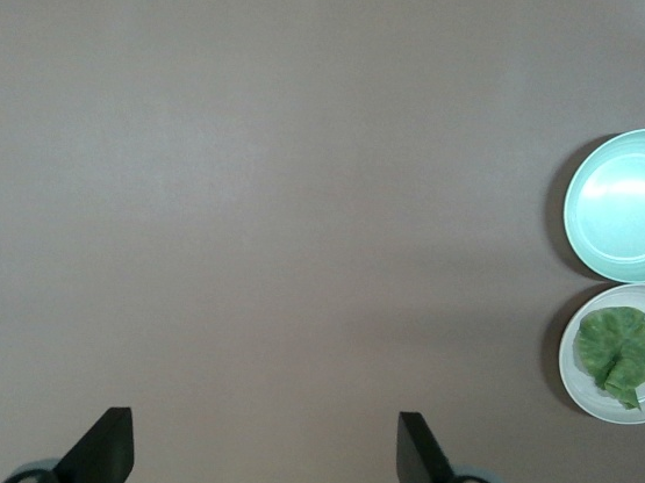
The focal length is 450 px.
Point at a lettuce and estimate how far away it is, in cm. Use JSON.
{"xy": [617, 346], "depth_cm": 61.0}
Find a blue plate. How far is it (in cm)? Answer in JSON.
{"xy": [614, 194], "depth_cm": 58.6}
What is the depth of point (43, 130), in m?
0.62
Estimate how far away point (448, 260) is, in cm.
61.9
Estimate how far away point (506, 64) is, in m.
0.58
